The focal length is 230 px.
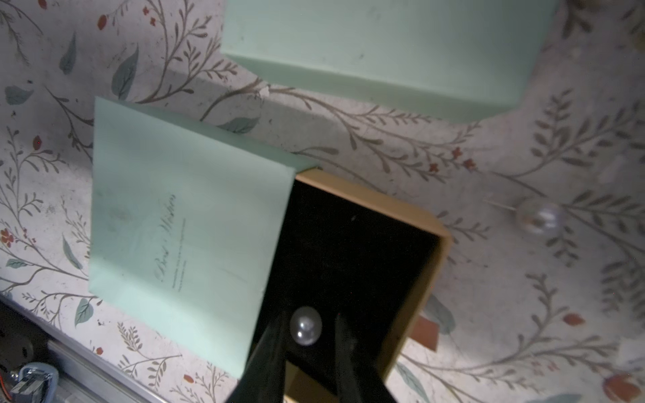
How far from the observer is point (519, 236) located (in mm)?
94

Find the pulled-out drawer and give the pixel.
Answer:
[433,251]

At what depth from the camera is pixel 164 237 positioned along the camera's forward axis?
9.9cm

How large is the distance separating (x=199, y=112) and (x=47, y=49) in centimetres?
11.9

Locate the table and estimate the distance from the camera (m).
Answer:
[488,314], 0.102 m

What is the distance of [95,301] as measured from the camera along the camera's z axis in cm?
17.4

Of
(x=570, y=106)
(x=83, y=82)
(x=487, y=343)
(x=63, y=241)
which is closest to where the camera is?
(x=570, y=106)

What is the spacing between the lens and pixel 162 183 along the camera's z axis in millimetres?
94

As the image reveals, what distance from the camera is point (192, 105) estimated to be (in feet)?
0.406

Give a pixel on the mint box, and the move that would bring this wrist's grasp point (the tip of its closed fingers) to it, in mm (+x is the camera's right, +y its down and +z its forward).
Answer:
(181, 223), offset (-56, -40, 0)

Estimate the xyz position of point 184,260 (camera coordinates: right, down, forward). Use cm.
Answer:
(-5.5, 2.5, 9.8)

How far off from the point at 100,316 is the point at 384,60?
0.249m

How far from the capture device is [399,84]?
64mm

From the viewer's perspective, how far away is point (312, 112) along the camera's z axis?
10.7 cm

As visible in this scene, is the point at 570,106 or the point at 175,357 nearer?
the point at 570,106

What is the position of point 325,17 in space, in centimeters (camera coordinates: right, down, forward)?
(0.4, -5.0, 6.7)

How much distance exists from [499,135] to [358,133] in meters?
0.056

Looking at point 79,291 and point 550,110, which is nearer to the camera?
point 550,110

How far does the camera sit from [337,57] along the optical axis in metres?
0.068

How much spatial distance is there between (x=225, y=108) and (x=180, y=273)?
0.256 ft
